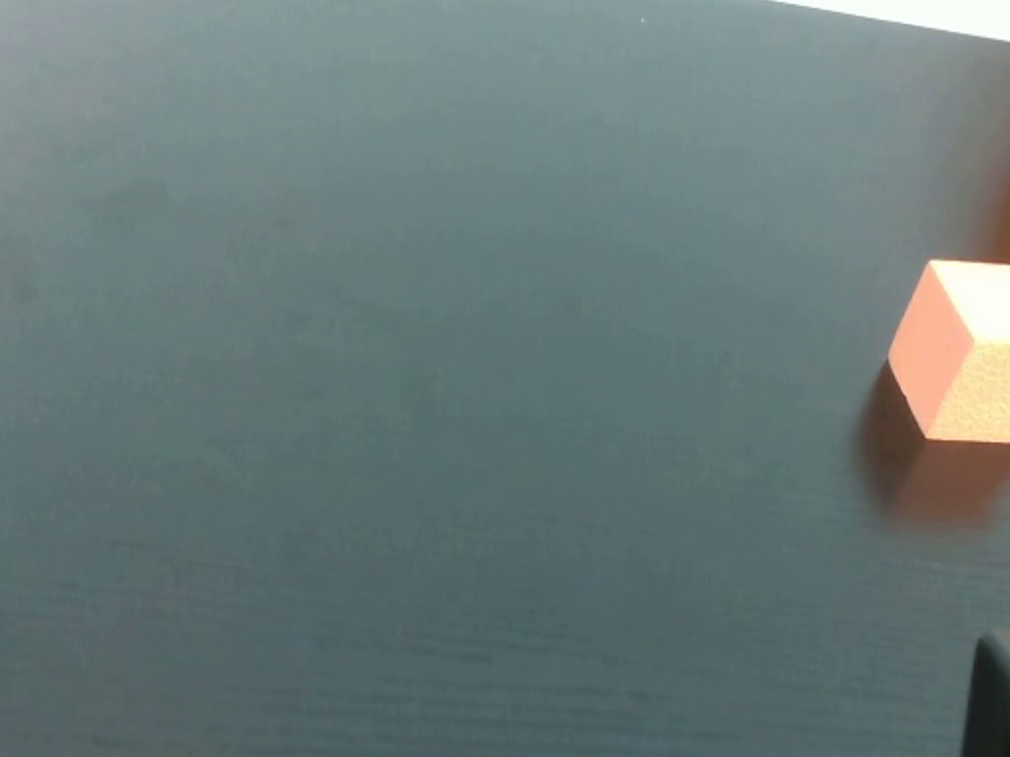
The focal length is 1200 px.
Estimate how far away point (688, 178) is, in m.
0.444
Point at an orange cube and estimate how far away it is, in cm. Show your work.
Location: (989, 337)
Edge pixels: (986, 440), (997, 265)
Span in pixels = √((997 − 986)² + (440 − 265)²) = 175 px
Real span ≈ 5.1 cm
Depth = focal length × real span ÷ span in pixels = 1200 × 5.1 ÷ 175 = 35.0 cm
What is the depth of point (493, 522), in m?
0.296
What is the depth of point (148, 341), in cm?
32.5
